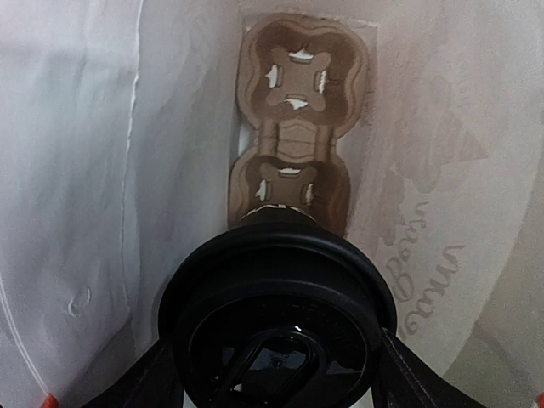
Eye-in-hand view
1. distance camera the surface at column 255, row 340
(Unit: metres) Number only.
0.080
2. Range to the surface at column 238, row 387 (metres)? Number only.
0.084
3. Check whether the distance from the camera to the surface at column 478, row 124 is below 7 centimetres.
No.
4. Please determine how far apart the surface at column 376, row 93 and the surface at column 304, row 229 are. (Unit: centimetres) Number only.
16.0
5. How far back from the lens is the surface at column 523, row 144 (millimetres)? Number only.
112
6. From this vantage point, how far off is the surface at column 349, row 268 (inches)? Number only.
3.5
